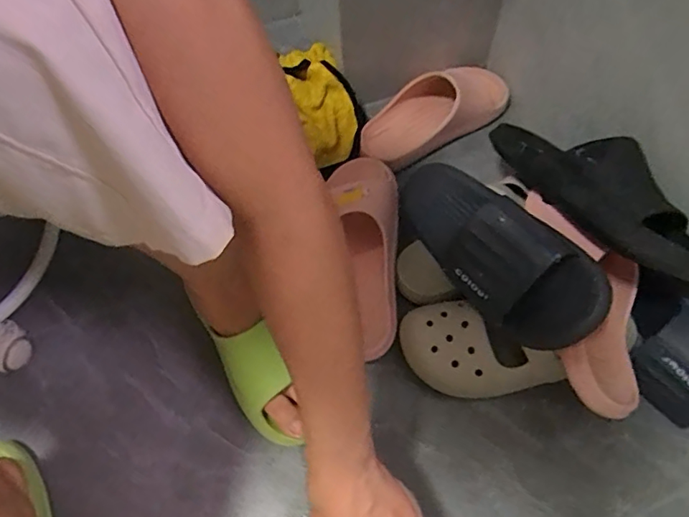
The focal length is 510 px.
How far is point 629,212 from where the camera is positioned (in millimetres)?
449

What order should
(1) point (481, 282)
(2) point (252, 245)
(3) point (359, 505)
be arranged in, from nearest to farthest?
(2) point (252, 245) → (3) point (359, 505) → (1) point (481, 282)

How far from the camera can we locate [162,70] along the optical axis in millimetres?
236

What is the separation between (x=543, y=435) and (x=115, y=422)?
18.25 inches

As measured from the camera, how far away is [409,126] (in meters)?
0.696

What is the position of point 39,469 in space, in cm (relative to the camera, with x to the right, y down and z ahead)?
(-31.9, 22.1, 53.6)

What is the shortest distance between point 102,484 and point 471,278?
1.441 ft

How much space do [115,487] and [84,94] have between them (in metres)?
0.469

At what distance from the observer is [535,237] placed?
1.539 feet

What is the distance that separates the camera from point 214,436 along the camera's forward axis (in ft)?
1.814

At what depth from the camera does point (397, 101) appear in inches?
28.34

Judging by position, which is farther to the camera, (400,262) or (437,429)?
(400,262)

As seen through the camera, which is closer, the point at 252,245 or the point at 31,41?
the point at 31,41

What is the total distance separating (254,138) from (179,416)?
1.297ft

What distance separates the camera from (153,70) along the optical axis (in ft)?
0.780

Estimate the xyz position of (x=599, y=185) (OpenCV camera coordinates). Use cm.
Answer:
(23.5, -6.7, 47.2)

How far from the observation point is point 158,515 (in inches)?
20.67

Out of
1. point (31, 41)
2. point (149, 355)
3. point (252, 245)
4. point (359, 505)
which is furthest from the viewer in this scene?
point (149, 355)

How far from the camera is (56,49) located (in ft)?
0.647

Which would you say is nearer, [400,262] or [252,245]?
[252,245]

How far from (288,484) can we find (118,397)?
216 mm

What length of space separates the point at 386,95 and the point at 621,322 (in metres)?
0.440

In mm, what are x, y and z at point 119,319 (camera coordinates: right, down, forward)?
(-275, 75, 626)
